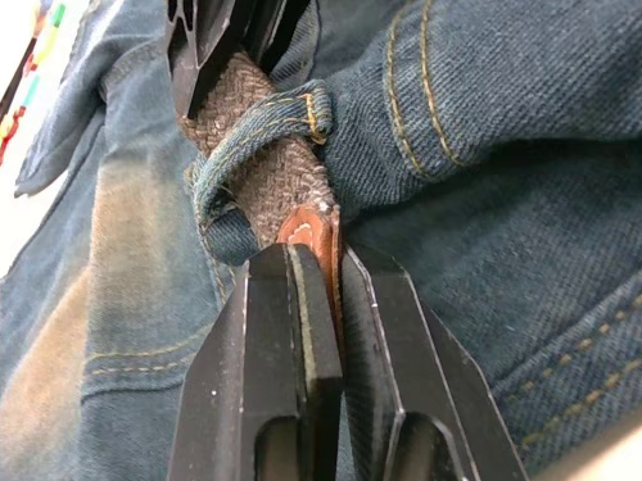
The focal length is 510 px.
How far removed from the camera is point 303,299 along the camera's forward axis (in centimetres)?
7.4

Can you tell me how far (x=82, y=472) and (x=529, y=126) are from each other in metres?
0.16

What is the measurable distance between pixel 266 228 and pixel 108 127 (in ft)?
0.60

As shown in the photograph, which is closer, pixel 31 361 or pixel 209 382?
pixel 209 382

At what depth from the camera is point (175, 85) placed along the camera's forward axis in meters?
0.14

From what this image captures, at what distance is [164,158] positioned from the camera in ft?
0.72

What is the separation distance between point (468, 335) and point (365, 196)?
3.6cm

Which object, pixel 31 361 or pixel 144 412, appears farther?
pixel 31 361

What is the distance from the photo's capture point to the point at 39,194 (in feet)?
1.27

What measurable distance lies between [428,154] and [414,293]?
0.105ft

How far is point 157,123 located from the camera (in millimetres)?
236

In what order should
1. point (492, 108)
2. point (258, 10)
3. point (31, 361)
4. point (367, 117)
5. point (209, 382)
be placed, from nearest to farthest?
1. point (209, 382)
2. point (492, 108)
3. point (367, 117)
4. point (258, 10)
5. point (31, 361)

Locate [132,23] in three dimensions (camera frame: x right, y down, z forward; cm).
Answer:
(-10.9, -12.5, 28.4)

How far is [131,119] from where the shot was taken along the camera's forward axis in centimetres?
25.2

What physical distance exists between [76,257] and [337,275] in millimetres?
222

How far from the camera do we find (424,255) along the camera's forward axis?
111 millimetres

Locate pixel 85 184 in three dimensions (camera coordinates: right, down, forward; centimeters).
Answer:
(-14.7, -3.5, 30.6)

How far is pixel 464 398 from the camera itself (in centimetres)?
6.2

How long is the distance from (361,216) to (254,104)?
4.0 cm

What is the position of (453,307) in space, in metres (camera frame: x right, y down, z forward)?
(0.026, 0.013, 0.102)

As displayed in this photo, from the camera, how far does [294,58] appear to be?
0.547ft

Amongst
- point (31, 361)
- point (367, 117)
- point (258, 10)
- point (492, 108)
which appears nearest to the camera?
point (492, 108)

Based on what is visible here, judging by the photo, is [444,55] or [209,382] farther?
[444,55]
